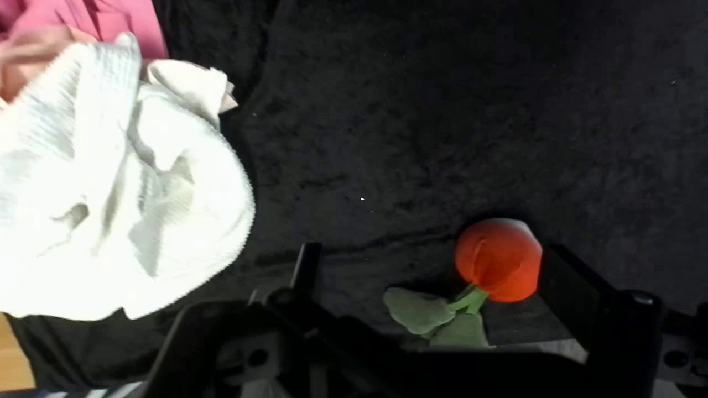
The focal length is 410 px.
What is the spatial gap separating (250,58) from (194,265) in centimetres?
20.5

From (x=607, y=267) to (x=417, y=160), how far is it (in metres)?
0.239

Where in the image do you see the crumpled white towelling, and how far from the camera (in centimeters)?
[182, 220], 37.8 centimeters

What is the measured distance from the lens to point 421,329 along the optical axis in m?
0.449

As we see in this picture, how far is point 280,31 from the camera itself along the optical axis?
1.148 feet

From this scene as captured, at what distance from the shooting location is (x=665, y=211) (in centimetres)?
40.4

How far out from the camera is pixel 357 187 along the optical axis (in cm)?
40.8

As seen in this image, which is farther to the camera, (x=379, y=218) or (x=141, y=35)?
(x=379, y=218)

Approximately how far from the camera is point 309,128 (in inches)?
15.14

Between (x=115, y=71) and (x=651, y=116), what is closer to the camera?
(x=115, y=71)

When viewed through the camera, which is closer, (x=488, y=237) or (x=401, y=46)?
(x=401, y=46)

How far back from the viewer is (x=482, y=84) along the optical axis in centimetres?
36.1

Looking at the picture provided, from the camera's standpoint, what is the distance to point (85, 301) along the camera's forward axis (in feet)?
1.342

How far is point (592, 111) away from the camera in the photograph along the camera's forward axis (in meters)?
0.367

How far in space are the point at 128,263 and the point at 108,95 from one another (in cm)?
15.1

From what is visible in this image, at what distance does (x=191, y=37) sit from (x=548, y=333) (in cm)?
48.6

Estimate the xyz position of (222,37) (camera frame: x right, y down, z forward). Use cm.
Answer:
(-11.6, -14.3, 35.4)

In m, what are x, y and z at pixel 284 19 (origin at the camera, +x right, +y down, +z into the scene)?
(-0.061, -0.155, 0.346)
